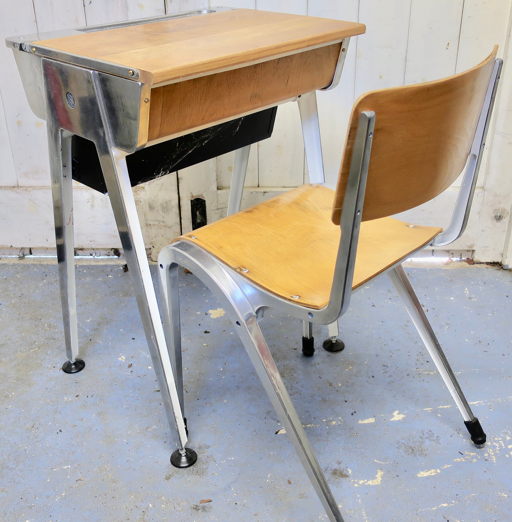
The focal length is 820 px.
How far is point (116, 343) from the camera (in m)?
1.89
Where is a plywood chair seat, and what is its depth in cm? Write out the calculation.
Location: (304, 245)
Edge pixels: (176, 239), (431, 239)
Size in the image = 431 − 176 = 255 px
Physical size ≈ 44.2 cm
Depth = focal length × physical size ÷ size in the image = 820 × 44.2 ÷ 255 = 142.1 cm
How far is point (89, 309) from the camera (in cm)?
203.4
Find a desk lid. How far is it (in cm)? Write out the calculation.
Location: (196, 44)
Edge pixels: (36, 52), (363, 28)
Size in the image = √((363 − 36)² + (52 − 28)²) = 328 px
Physical size ≈ 55.7 cm
Depth = focal length × physical size ÷ size in the image = 820 × 55.7 ÷ 328 = 139.2 cm
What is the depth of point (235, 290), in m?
1.32
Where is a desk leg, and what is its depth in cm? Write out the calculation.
Location: (143, 294)
Edge pixels: (104, 142), (187, 466)
Size in the image = √((187 − 104)² + (466 − 142)²) = 334 px
Physical size ≈ 57.9 cm
Depth = focal length × physical size ÷ size in the image = 820 × 57.9 ÷ 334 = 142.1 cm
